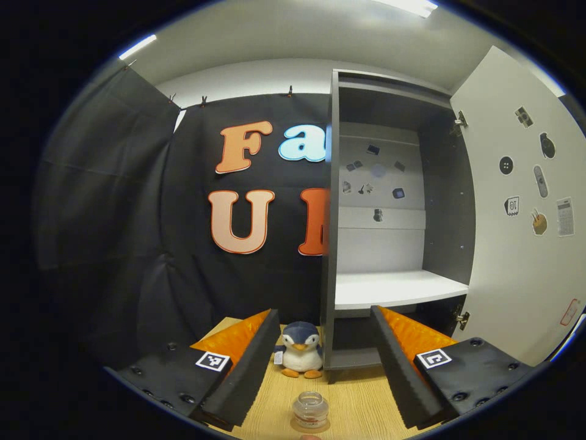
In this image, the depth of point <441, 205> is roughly eighteen inches.
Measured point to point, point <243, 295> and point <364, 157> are thirty-two inches apart.
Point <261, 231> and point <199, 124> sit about twenty-nine inches from each other.
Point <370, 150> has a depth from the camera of twenty-five inches.
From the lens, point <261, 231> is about thirty-two inches away.
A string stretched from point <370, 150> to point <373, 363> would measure thirty inches.
